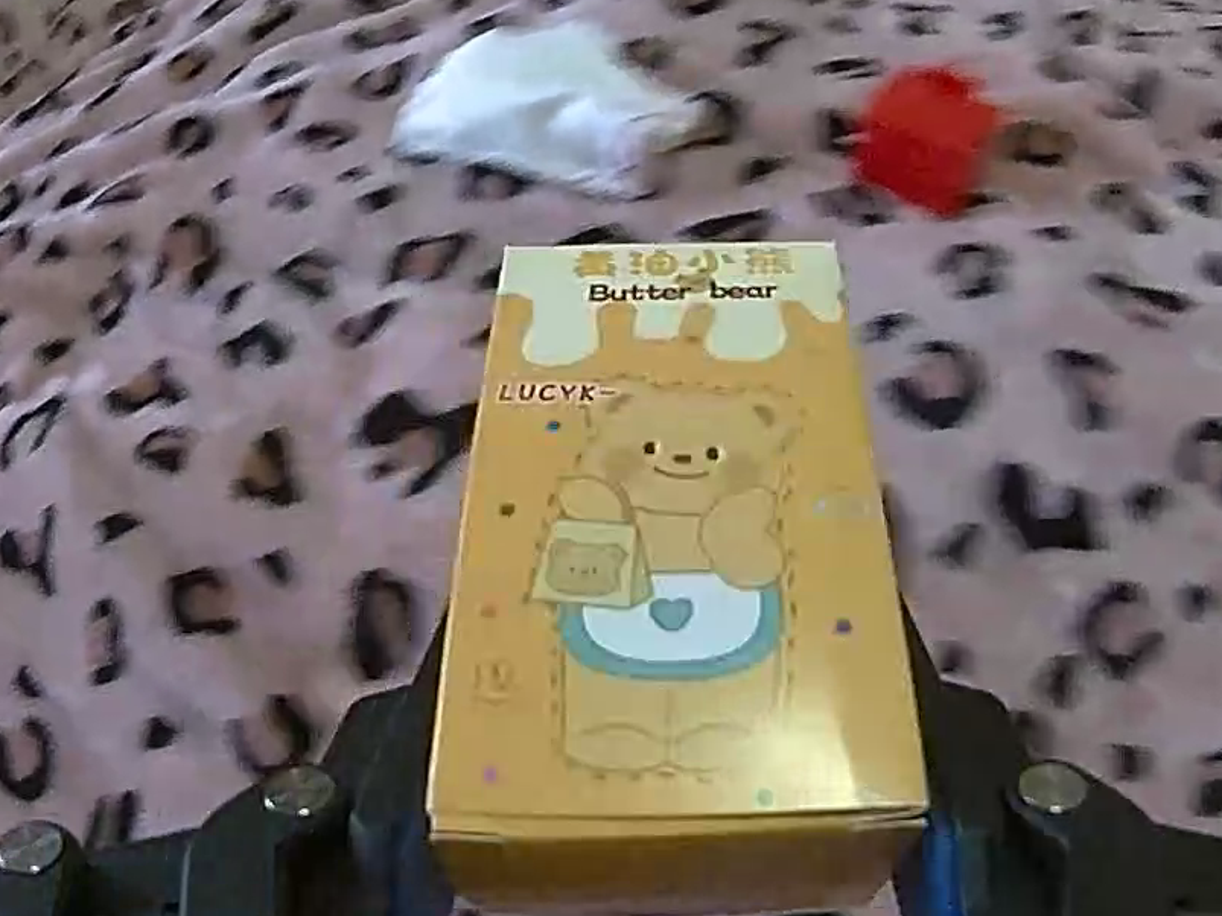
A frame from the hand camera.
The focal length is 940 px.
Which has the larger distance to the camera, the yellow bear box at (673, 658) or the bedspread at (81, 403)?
The bedspread is further away.
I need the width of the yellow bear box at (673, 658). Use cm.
It's about 4.4 centimetres across.
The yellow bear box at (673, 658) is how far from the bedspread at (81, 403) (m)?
Best guess: 0.336 metres.
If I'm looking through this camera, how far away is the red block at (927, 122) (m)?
About 0.365 metres.
